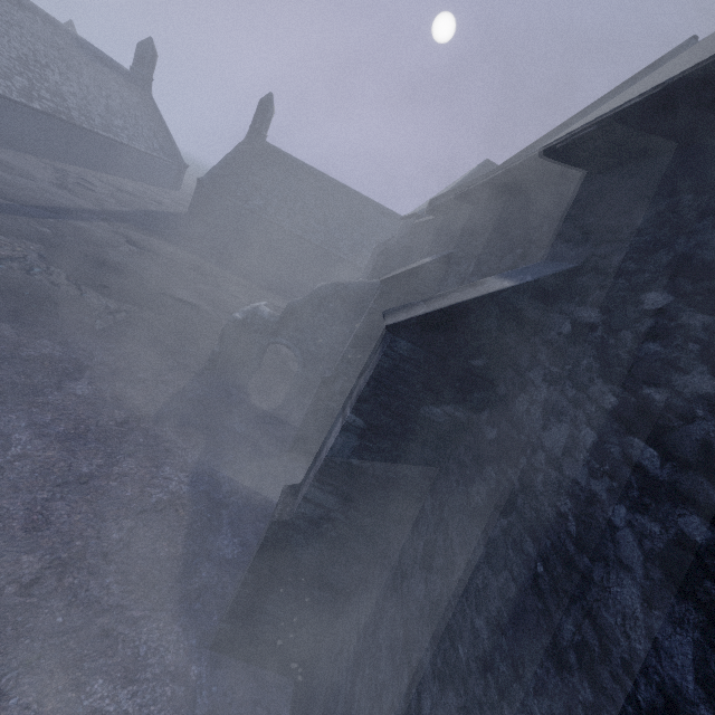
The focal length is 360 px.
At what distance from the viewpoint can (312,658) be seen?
14.7ft

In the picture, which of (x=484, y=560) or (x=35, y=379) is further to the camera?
(x=35, y=379)

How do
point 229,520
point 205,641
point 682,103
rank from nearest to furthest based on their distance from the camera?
point 682,103
point 205,641
point 229,520

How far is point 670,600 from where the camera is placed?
1388 mm

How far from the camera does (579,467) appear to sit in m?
2.06

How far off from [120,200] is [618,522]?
1227 inches

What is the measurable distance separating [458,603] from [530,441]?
4.03 ft

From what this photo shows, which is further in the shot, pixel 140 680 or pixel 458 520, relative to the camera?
pixel 140 680

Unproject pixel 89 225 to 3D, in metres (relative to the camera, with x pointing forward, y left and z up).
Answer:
(17.11, 12.81, 6.34)

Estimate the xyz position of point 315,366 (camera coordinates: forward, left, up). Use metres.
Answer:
(11.55, 1.35, -0.31)

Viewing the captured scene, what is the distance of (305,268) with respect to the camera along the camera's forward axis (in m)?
33.8

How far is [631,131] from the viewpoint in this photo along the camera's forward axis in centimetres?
253

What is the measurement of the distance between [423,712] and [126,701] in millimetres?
3570

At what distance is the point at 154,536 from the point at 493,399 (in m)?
5.48

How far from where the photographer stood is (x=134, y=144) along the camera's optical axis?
33.7 m

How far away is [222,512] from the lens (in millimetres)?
6484

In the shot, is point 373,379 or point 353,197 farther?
point 353,197

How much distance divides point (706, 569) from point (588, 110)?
1279cm

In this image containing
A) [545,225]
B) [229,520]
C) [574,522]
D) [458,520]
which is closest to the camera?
[574,522]

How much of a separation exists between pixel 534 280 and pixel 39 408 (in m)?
8.36

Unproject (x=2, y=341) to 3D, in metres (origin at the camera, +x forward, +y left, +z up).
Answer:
(7.69, 7.63, 0.35)

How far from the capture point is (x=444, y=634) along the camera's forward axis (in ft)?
8.13

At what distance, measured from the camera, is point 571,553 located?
186 cm
